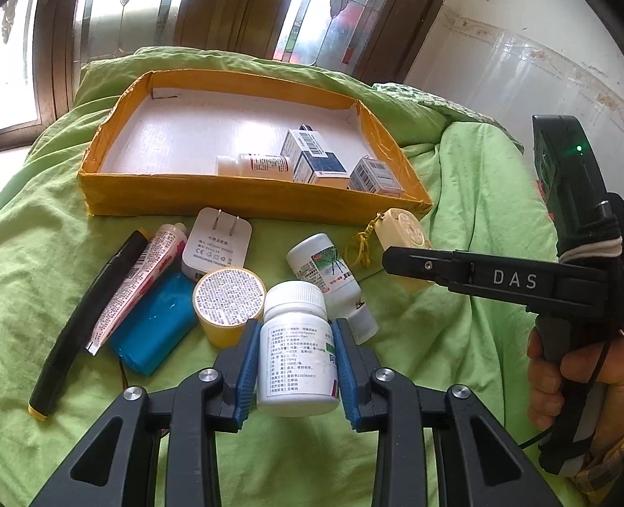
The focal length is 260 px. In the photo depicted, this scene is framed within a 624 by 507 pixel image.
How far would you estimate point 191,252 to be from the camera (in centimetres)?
14.6

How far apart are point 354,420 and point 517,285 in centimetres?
8.3

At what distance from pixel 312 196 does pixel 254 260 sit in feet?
0.205

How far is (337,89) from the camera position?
34.1 centimetres

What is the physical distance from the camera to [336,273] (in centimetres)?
16.6

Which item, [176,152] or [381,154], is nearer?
[176,152]

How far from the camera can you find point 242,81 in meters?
0.284

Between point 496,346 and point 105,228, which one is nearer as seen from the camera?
point 105,228

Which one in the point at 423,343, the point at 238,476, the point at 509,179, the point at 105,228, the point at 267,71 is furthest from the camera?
the point at 267,71

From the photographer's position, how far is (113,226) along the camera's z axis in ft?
0.477

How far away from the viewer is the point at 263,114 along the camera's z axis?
29.7 cm

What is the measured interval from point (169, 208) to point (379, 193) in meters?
0.180

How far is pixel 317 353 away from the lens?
9.2 cm

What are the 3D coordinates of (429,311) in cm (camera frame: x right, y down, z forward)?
(10.0, 4.9, 20.1)

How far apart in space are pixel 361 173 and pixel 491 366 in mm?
235

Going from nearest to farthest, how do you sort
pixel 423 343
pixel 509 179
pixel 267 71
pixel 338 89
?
pixel 423 343 < pixel 509 179 < pixel 267 71 < pixel 338 89

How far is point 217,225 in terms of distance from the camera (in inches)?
6.47

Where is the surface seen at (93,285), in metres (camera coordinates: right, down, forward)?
(-0.128, 0.018, 0.111)

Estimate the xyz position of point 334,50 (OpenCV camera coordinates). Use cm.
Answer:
(10.7, -83.7, 82.7)

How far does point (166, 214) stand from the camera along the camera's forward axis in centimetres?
16.7

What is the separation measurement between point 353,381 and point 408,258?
0.312 ft

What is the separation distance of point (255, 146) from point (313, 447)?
0.267 metres

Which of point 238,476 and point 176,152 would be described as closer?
point 238,476
